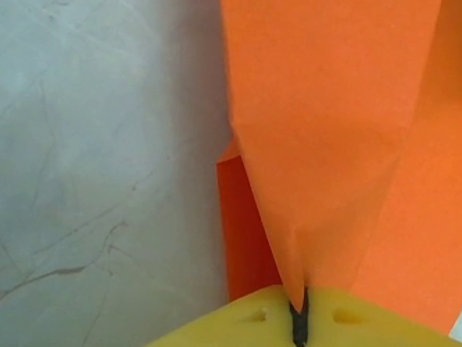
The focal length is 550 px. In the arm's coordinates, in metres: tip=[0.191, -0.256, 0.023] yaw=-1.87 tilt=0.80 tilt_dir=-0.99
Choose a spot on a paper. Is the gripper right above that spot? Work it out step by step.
Paper: at (347, 13)
Spot straight below the gripper: (275, 309)
Offset right in the image ≈ 0.008 m
Offset up in the image ≈ 0.054 m
Image right, in the arm's axes = (cos(yaw), sin(yaw)) = (cos(-1.87), sin(-1.87)) = (-0.295, -0.956)
Image up, in the arm's axes = (-sin(yaw), cos(yaw)) = (0.956, -0.295)
Move = offset right * image right + offset up * image up = 0.008 * (-0.295, -0.956) + 0.054 * (0.956, -0.295) = (0.049, -0.024) m
New position = tip + move = (0.191, -0.256) + (0.049, -0.024) = (0.240, -0.280) m
Length of the move = sqrt(0.049^2 + (-0.024)^2) = 0.055 m
Lined up (within 0.02 m)? 0.055 >= 0.02, so no
